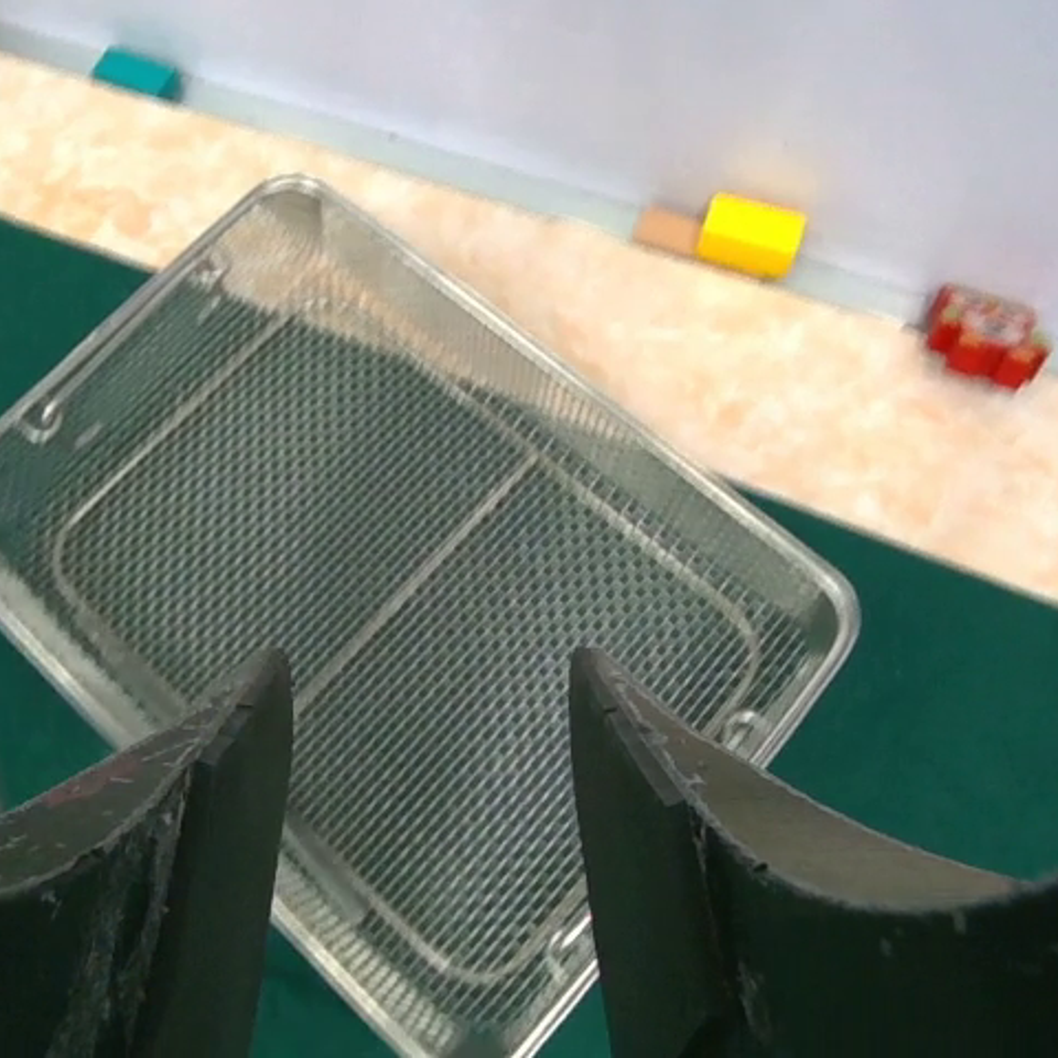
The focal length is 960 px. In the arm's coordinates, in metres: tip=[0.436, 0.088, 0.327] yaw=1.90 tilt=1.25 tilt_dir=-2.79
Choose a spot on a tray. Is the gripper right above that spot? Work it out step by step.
Tray: pixel (309, 472)
Going straight down, the gripper lands at: (471, 828)
Gap right in the image ≈ -0.083 m
Gap up in the image ≈ 0.175 m
Image right, in the arm's axes = (cos(yaw), sin(yaw)) = (cos(1.90), sin(1.90)) = (-0.323, 0.946)
Image up, in the arm's axes = (-sin(yaw), cos(yaw)) = (-0.946, -0.323)
Move = gap right × image right + gap up × image up = -0.083 × (-0.323, 0.946) + 0.175 × (-0.946, -0.323) = (-0.139, -0.135) m
Goal = tip + move = (0.436, 0.088) + (-0.139, -0.135) = (0.297, -0.047) m
Length of the move = √((-0.139)² + (-0.135)²) = 0.194 m
Lined up (within 0.02 m)? 0.194 ≥ 0.02, so no
